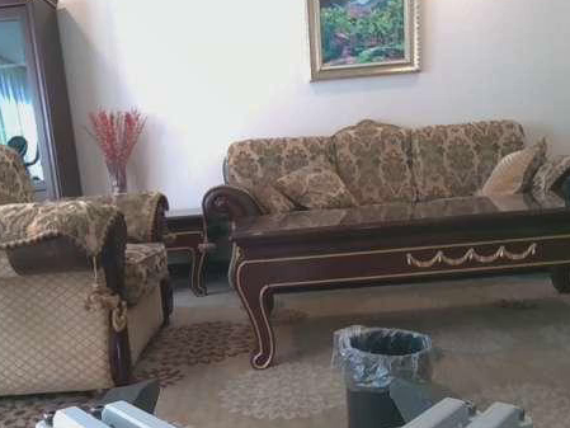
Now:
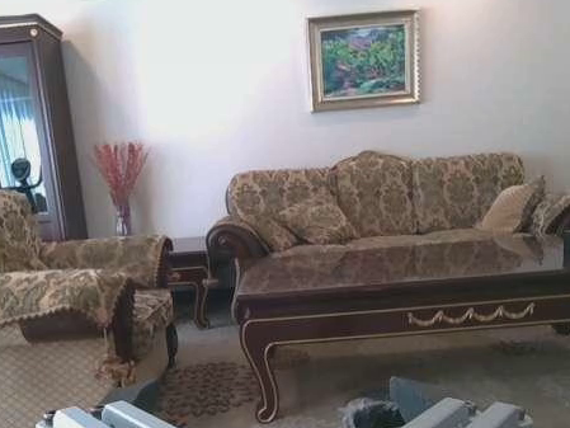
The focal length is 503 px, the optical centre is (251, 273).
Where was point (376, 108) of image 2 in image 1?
[375, 77]
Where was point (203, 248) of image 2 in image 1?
[200, 213]
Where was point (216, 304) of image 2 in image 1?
[213, 275]
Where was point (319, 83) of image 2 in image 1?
[317, 51]
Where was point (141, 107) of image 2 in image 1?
[138, 76]
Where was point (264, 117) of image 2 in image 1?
[262, 86]
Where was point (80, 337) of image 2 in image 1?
[69, 267]
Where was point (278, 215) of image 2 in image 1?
[276, 182]
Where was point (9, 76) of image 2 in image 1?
[4, 41]
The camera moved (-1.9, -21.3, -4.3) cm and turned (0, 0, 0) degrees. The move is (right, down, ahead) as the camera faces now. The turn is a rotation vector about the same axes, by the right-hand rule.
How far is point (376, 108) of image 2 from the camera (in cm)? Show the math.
Match in image 1: (375, 77)
Lens distortion: small
Without the rotation = (375, 77) rotated by (0, 0, 0) degrees = (375, 77)
Parallax in y = 77 - 108 = -31 px
Pixels from centre = 77 - 273 = -196 px
Depth = (focal length × move down - pixels from centre × move ahead) / parallax = (503 × (-21.3) - (-196) × (-4.3)) / (-31) = (-10713.9 - 842.8) / (-31) = -11556.7 / (-31) = 372.8 cm
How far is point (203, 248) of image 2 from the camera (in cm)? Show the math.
Match in image 1: (200, 213)
Lens distortion: small
Without the rotation = (200, 213) rotated by (0, 0, 0) degrees = (200, 213)
Parallax in y = 213 - 248 = -35 px
Pixels from centre = 213 - 273 = -60 px
Depth = (focal length × move down - pixels from centre × move ahead) / parallax = (503 × (-21.3) - (-60) × (-4.3)) / (-35) = (-10713.9 - 258) / (-35) = -10971.9 / (-35) = 313.5 cm
